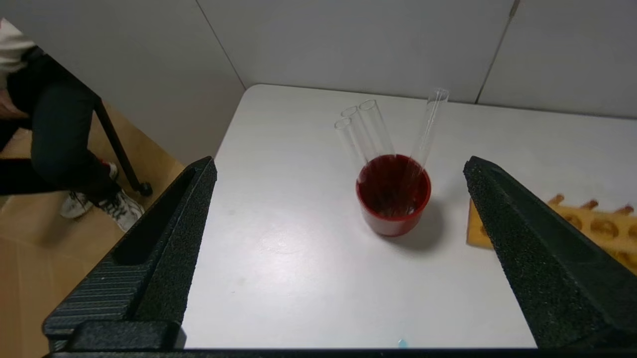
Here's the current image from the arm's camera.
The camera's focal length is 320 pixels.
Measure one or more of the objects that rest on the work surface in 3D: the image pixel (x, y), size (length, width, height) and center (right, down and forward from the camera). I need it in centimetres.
1. red cup: [378, 183], [8.3, 8.1, 9.0], [9.2, 2.8, 40.4] cm

